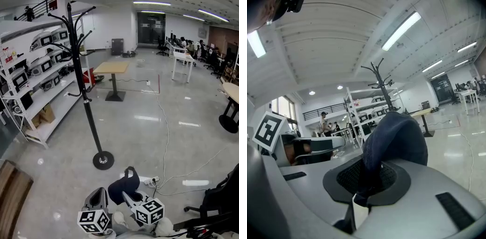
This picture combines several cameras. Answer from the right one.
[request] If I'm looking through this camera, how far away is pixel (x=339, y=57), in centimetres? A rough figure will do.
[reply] Estimated at 149 cm.
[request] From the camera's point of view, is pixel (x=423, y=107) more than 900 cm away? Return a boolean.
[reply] false
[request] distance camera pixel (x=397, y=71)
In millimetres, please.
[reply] Somewhere near 3001 mm.
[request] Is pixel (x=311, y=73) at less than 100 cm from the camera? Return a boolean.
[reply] false
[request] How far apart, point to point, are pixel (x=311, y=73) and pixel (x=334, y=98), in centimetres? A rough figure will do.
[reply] approx 409 cm
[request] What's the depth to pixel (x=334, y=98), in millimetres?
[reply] 5470 mm from the camera.
